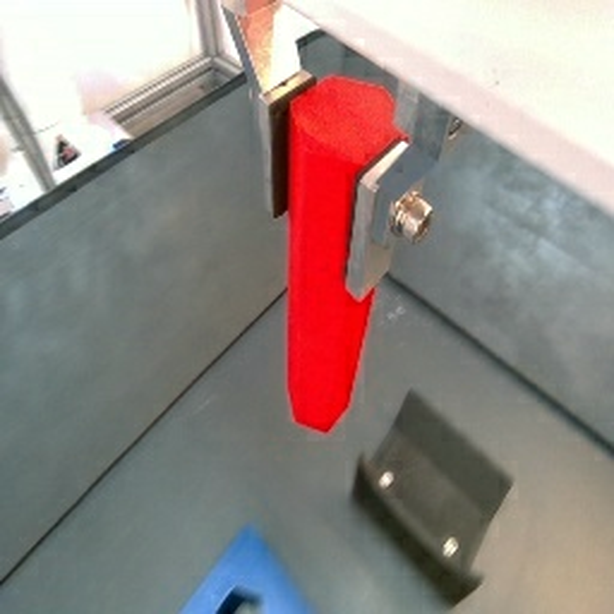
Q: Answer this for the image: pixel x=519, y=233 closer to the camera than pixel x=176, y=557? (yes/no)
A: no
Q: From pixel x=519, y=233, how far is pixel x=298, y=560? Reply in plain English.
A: 386mm or so.
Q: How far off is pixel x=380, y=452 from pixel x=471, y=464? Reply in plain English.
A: 94mm
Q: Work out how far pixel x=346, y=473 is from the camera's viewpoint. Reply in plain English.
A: Roughly 413mm.
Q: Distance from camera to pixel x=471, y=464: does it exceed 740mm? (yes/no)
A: no
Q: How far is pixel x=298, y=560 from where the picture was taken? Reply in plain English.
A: It's 372mm away.
